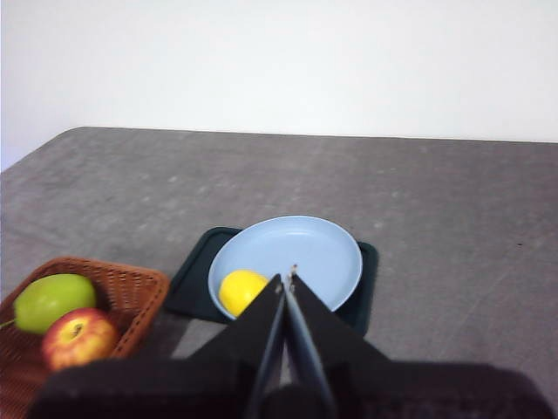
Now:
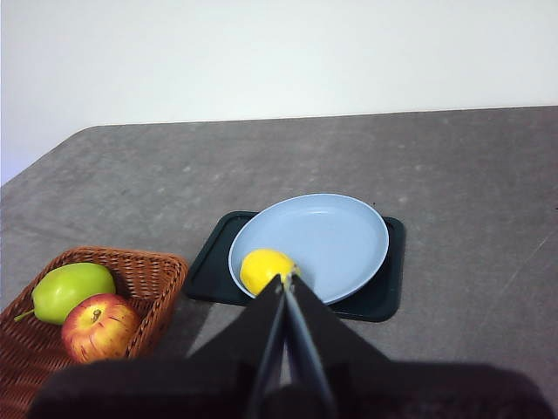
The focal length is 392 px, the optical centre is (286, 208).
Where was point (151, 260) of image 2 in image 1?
[133, 275]
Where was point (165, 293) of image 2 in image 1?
[145, 310]
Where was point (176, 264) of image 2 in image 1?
[158, 281]
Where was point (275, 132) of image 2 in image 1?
[262, 147]
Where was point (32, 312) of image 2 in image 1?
[13, 321]
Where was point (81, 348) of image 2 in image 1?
[61, 362]
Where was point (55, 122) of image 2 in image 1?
[42, 120]
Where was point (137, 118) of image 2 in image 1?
[125, 122]
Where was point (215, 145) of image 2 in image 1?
[202, 156]
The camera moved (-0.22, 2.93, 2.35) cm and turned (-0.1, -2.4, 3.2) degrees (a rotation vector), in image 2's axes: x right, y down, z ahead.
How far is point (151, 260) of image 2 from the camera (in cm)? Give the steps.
In image 1: (133, 275)
Lens distortion: small
Corrected for the turn = (133, 275) rotated by (0.1, 2.4, -3.2) degrees = (156, 281)
Parallax in y = 281 - 260 = 21 px
Pixels from centre = 281 - 208 = 73 px
Depth = (focal length * move down - pixels from centre * move ahead) / parallax = (392 * 2.93 - 73 * 2.35) / 21 = (1148.56 - 171.55) / 21 = 977.01 / 21 = 46.5 cm
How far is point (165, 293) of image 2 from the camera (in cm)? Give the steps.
In image 1: (145, 310)
Lens distortion: small
Corrected for the turn = (145, 310) rotated by (0.1, 2.4, -3.2) degrees = (169, 315)
Parallax in y = 315 - 293 = 22 px
Pixels from centre = 315 - 208 = 107 px
Depth = (focal length * move down - pixels from centre * move ahead) / parallax = (392 * 2.93 - 107 * 2.35) / 22 = (1148.56 - 251.45) / 22 = 897.11 / 22 = 40.8 cm
